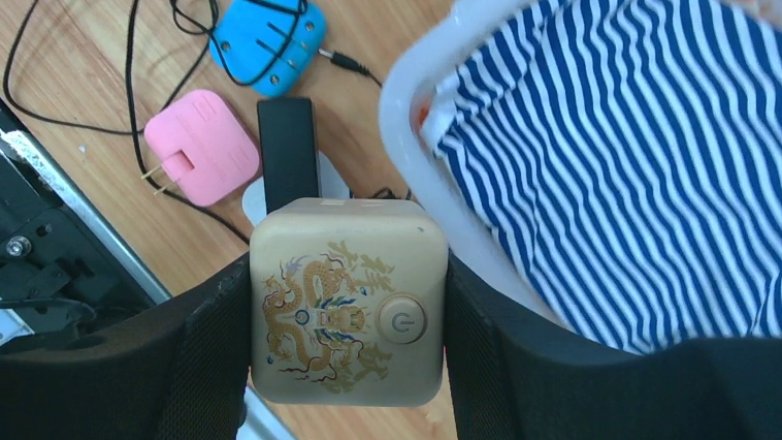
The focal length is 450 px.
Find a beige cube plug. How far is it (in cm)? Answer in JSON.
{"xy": [349, 256], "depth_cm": 12.1}
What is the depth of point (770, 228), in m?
0.274
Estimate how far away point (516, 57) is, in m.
0.233
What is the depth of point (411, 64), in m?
0.200
